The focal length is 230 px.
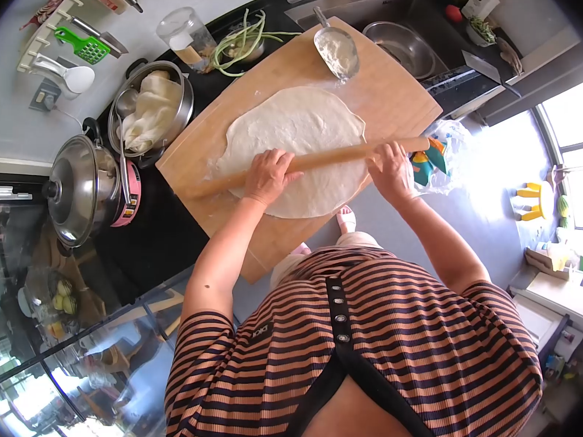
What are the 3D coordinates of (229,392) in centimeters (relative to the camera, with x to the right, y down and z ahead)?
(-5.4, 15.6, 15.3)

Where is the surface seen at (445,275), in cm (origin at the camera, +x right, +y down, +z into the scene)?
(26.4, 9.6, 31.3)

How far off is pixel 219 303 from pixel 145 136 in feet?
1.435

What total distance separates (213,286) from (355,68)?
1.754ft

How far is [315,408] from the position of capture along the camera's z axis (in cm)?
12.9

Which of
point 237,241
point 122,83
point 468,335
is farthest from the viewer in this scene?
point 122,83

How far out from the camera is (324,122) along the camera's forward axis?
0.462 m

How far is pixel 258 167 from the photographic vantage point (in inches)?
16.55

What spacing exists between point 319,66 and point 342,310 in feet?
1.743

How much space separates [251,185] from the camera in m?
0.424

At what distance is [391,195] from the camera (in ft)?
1.217

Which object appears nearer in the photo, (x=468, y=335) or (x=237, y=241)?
(x=468, y=335)

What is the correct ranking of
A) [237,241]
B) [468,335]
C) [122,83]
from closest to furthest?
1. [468,335]
2. [237,241]
3. [122,83]

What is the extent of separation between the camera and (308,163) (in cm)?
43.5

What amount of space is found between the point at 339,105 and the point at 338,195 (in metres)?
0.207

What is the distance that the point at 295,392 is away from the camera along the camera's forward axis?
0.144 m

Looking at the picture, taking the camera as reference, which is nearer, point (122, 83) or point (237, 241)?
point (237, 241)

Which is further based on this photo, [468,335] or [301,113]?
[301,113]

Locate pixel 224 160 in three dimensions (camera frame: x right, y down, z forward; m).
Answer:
(-0.150, -0.132, 0.484)

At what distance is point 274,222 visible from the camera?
0.490 metres

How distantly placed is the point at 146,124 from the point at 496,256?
74.59 inches

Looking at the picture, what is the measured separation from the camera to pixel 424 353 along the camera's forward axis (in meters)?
0.146

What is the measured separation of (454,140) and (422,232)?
0.408 m
